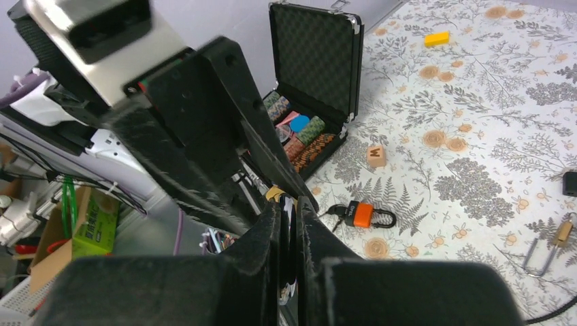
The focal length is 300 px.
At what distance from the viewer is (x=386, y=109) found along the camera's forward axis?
2.110ft

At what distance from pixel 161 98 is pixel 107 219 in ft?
2.76

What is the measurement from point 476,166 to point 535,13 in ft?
1.25

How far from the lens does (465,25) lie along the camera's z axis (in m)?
0.67

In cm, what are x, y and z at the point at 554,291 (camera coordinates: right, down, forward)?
(33.3, 15.8, 36.8)

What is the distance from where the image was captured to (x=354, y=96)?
58.7 centimetres

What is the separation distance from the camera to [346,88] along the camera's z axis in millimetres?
591

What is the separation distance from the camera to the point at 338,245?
0.09 m

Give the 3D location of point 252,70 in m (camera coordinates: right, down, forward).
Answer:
(-0.105, -0.257, 0.790)

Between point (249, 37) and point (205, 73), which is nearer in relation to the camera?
point (205, 73)

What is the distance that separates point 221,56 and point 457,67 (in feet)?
2.00

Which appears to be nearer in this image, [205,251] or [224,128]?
[224,128]

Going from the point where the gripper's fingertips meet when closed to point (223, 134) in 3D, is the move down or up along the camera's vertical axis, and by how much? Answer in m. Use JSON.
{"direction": "up", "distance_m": 0.041}

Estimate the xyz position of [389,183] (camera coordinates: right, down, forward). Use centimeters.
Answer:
(18.3, 3.2, 54.8)

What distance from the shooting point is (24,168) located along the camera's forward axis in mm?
653

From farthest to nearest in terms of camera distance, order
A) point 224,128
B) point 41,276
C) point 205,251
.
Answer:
1. point 41,276
2. point 205,251
3. point 224,128

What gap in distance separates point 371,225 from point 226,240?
32.0cm

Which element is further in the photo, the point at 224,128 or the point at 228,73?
the point at 224,128

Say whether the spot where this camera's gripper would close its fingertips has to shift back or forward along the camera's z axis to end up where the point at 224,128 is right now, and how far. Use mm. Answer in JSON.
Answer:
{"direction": "forward", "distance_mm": 56}

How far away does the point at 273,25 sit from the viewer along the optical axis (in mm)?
722

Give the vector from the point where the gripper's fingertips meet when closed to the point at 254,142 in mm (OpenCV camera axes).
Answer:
(-24, -35, 51)

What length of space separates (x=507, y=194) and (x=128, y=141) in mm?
515

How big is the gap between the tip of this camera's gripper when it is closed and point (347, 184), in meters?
0.45

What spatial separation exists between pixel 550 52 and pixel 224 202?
672 millimetres

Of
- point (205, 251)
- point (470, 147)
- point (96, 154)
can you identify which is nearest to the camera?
point (96, 154)

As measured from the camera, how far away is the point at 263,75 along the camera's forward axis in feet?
2.67

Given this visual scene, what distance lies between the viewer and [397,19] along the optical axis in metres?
0.79
